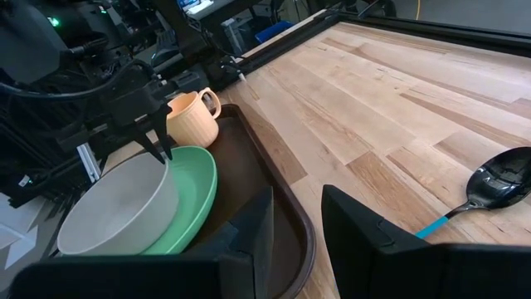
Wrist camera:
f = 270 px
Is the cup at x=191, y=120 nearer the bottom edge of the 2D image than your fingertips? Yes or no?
no
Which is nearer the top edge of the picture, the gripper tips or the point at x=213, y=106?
the point at x=213, y=106
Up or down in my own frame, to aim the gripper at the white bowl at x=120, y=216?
down
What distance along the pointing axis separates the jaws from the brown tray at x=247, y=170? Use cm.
27.9 cm
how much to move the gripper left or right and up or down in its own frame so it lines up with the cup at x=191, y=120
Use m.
left 0.149 m, down 0.061 m
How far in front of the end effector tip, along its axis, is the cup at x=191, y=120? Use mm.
363 mm
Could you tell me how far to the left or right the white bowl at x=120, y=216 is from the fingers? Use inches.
left 9.8 in
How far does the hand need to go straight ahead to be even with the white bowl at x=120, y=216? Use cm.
26.6 cm
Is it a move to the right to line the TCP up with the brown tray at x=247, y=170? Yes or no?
no
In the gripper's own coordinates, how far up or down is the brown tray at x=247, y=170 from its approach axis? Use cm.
down 11.8 cm
